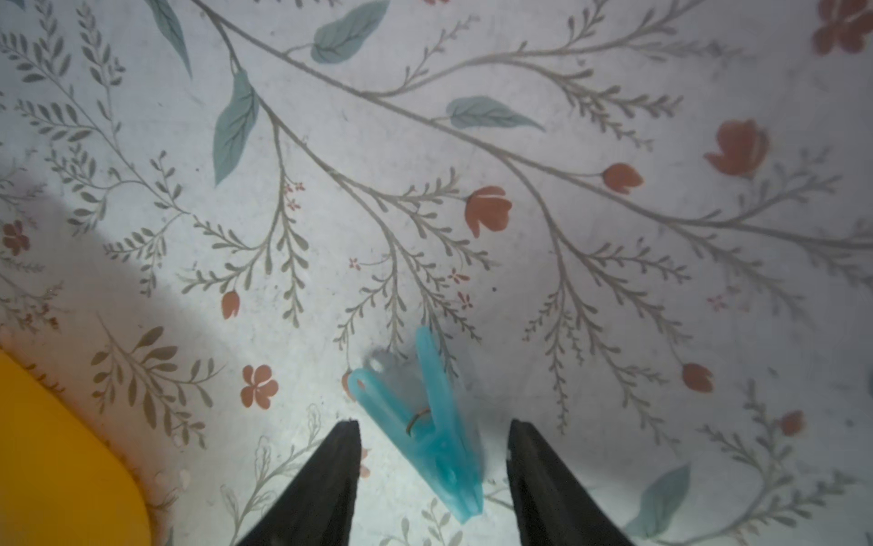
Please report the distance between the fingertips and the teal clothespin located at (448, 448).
Roughly 0.8 centimeters.
